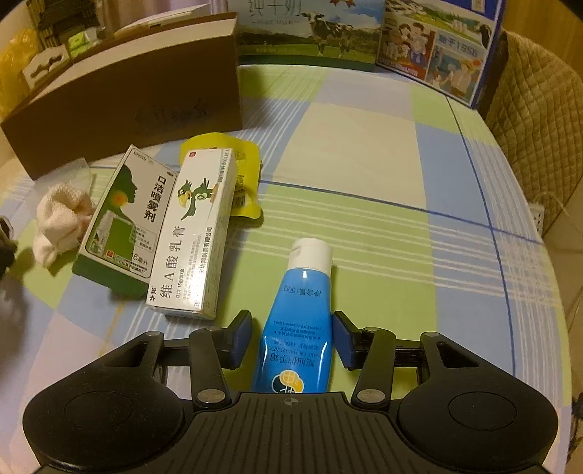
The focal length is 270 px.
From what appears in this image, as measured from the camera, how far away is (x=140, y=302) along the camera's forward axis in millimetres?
174

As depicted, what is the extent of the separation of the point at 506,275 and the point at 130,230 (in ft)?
1.00

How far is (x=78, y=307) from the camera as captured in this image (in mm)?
167

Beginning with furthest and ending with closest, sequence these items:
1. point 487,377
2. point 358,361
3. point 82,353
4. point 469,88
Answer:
point 469,88, point 82,353, point 358,361, point 487,377

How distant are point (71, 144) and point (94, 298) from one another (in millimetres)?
222

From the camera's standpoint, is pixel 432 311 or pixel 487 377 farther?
pixel 432 311

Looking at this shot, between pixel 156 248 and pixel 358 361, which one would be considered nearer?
pixel 358 361

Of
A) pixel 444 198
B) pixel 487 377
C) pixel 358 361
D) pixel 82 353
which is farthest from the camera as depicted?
pixel 444 198

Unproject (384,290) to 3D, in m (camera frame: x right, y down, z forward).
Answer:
(0.066, 0.026, 0.183)

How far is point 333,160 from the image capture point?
262 millimetres

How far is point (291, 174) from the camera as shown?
0.814 ft

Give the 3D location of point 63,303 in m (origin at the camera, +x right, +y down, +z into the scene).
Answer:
(-0.193, 0.043, 0.167)

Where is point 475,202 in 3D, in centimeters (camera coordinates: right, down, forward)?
(19.3, -5.2, 23.5)

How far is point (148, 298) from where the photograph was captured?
14.9 centimetres

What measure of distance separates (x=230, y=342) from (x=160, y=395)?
47 millimetres

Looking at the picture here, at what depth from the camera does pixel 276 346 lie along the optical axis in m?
0.12

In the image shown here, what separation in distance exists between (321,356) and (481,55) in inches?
20.15

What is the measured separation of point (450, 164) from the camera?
268 mm

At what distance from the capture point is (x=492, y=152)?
29.3 centimetres

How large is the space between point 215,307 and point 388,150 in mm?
240

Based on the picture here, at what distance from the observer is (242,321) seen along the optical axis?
0.12 metres

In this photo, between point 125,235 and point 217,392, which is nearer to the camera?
point 217,392

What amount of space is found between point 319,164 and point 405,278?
0.451ft
